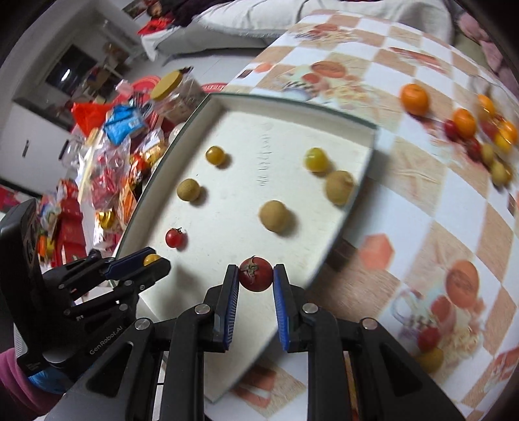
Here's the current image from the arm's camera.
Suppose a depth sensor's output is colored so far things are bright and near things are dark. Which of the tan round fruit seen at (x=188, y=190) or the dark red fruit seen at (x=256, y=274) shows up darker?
the dark red fruit
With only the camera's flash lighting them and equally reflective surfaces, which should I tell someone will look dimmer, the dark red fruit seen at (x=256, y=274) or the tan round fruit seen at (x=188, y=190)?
the tan round fruit
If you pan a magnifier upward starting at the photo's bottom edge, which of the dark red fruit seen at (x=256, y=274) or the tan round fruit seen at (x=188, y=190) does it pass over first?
the dark red fruit
